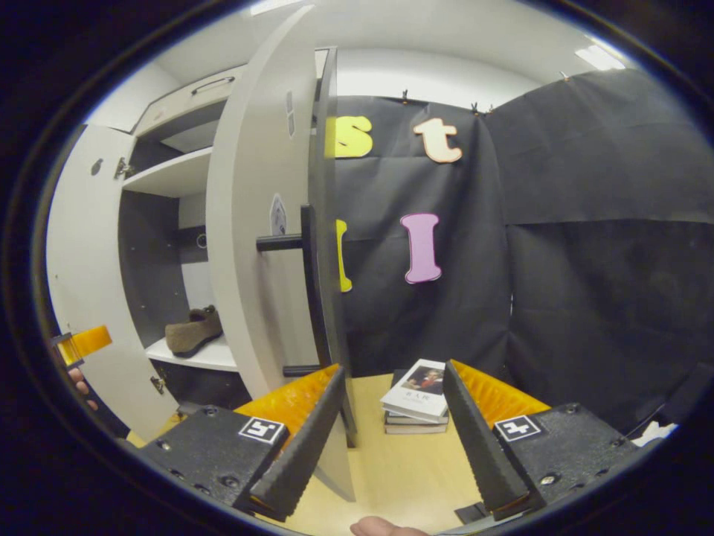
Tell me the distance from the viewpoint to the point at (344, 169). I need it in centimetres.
That's 94.7 centimetres.
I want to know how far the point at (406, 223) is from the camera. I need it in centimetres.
96.0 centimetres or so.
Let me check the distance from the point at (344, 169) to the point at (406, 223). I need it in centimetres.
Estimated: 37.9 centimetres.
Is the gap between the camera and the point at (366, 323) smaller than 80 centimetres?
no
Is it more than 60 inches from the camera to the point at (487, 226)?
no
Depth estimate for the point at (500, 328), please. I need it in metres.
About 0.998 metres from the camera.
